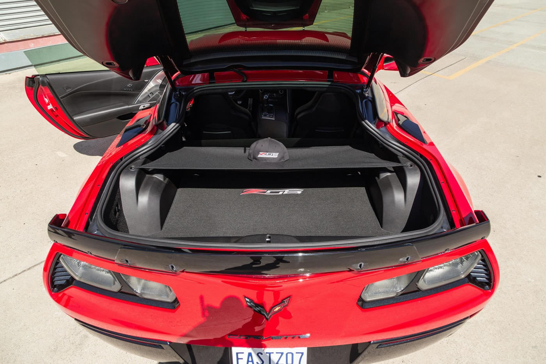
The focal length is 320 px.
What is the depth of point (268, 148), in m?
1.889
